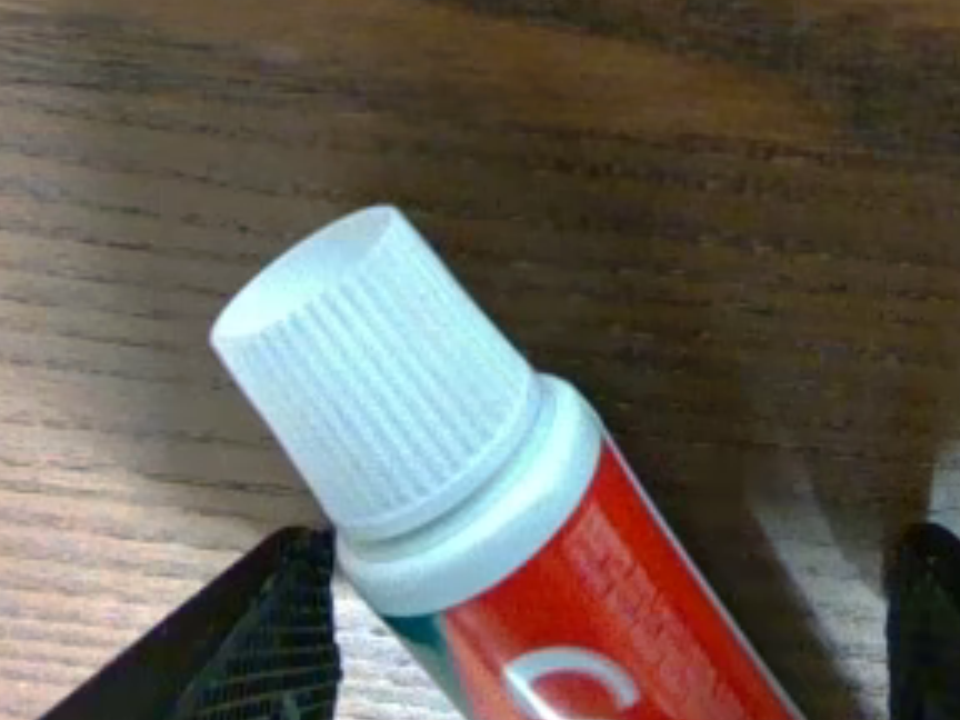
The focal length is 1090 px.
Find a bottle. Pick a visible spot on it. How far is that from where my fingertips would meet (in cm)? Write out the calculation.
Where the fingertips would meet: at (575, 585), depth ~ 9.5 cm
Bottle: at (508, 555), depth ~ 7.8 cm
Ahead = object depth - fingertip depth = 7.8 - 9.5 = -1.7 cm
Right of the fingertips ~ -0.5 cm
Down from the fingertips ~ -0.8 cm
Total distance = sqrt(ahead**2 + right**2 + down**2) = sqrt((-1.7)**2 + (-0.5)**2 + (-0.8)**2) = 1.9 cm
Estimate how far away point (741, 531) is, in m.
0.095
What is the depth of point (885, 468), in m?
0.092
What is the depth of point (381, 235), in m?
0.081
